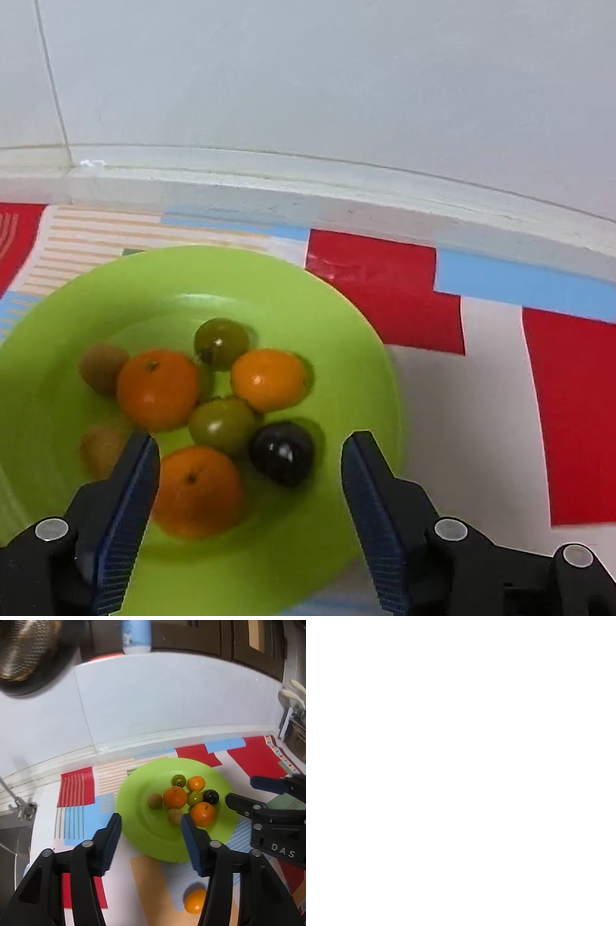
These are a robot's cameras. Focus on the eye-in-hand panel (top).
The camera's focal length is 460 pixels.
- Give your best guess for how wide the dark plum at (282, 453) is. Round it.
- 1 inch
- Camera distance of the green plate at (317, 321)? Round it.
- 10 inches
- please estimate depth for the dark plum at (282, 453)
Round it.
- 7 inches
